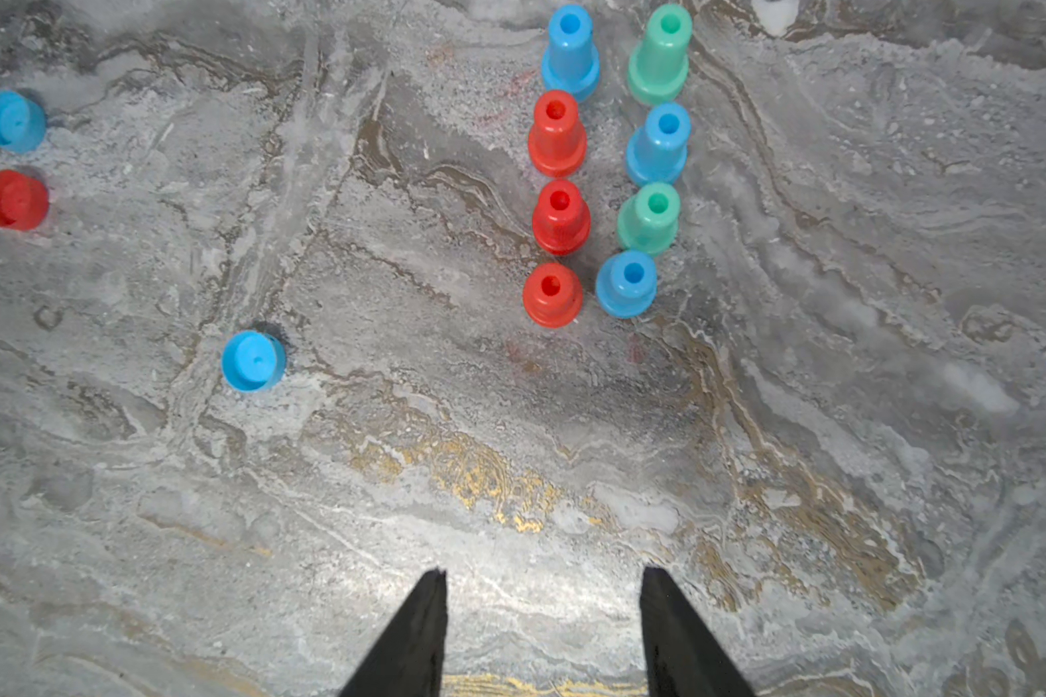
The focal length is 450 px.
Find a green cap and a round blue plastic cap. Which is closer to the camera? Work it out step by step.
Green cap: at (657, 60), depth ≈ 18.0 cm
Round blue plastic cap: at (26, 134), depth ≈ 21.5 cm
Compare the depths: 18.0 < 21.5
Closer: green cap
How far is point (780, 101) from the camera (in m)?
0.20
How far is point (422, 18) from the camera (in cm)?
21.4
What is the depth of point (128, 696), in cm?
20.6
